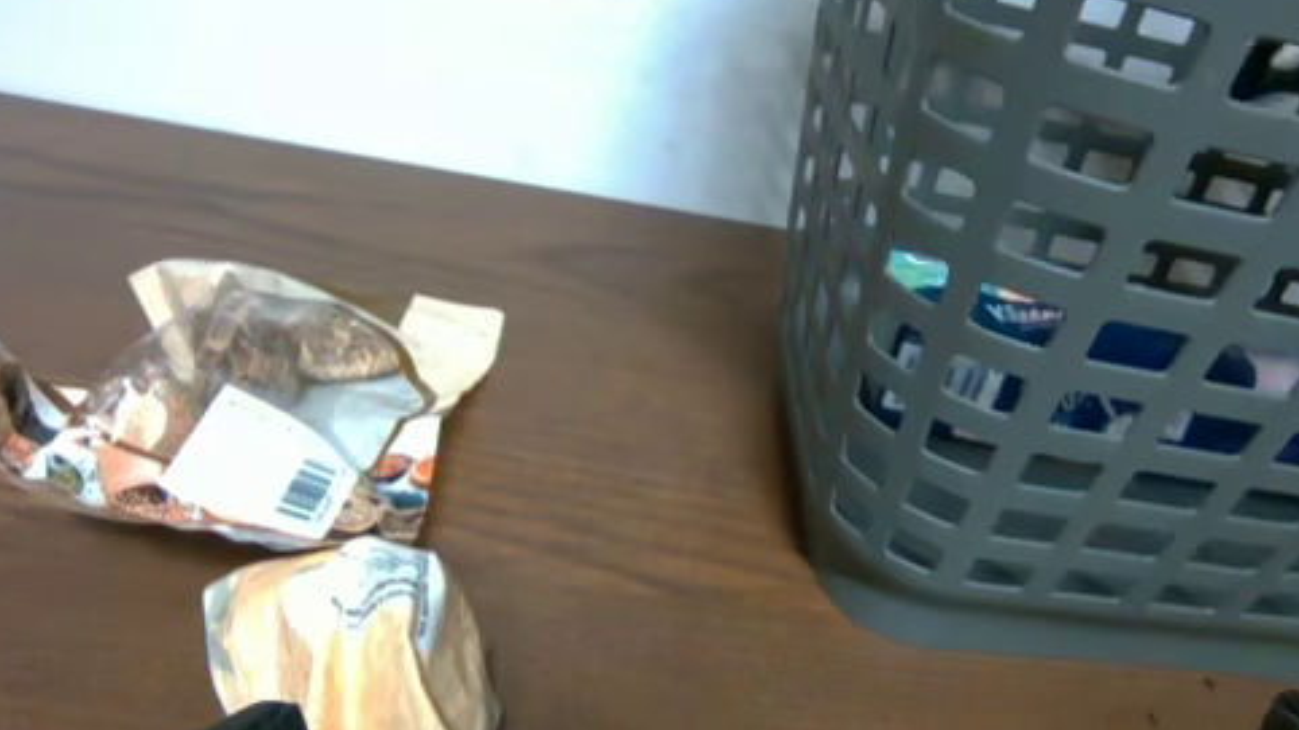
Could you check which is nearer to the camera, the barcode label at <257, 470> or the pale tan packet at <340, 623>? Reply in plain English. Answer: In this photo, of the barcode label at <257, 470> and the pale tan packet at <340, 623>, the one closer to the camera is the pale tan packet.
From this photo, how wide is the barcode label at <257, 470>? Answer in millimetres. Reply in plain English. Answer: A gripper closing on the barcode label at <257, 470> needs an opening of about 49 mm.
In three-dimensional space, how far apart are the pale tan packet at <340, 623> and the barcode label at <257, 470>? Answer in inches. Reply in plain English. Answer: Measured in 3D, the distance from the pale tan packet at <340, 623> to the barcode label at <257, 470> is 3.3 in.
